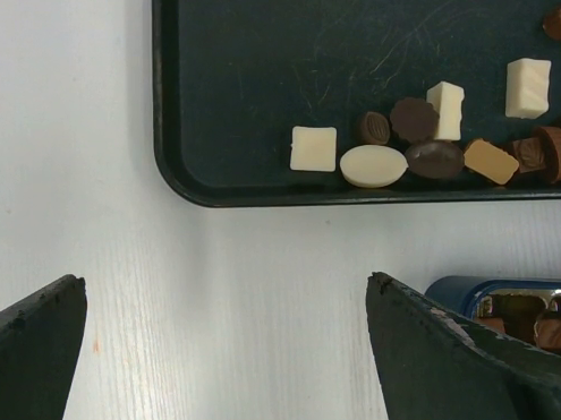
Q: Report fingertip-to-black tray at x=308, y=33 range. A rough figure will do. Tell me briefly.
A: Estimated at 23 cm.
Q: What distance is the chocolate at x=434, y=156 from the robot's fingertips? A rough figure will do. Answer in a sentence.
A: It measures 21 cm.
